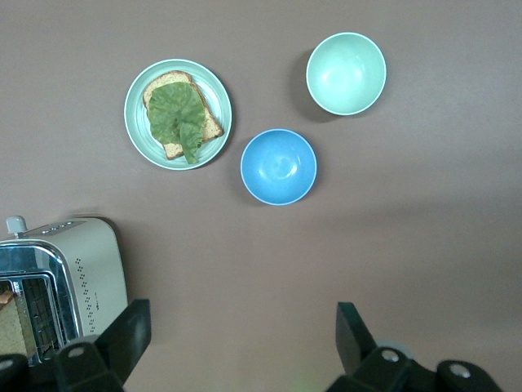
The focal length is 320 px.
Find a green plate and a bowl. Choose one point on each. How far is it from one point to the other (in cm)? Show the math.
Green plate: at (213, 90), depth: about 58.6 cm
Bowl: at (347, 64), depth: about 57.5 cm
Gap across the image: about 25.0 cm
Depth gap = 58.6 - 57.5 = 1.1 cm
Distance = sqrt(gap across the image^2 + depth gap^2) = sqrt(25.0^2 + 1.1^2) = 25.0 cm
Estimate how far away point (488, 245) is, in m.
0.629
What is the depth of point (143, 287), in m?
0.661
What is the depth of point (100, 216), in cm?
63.8
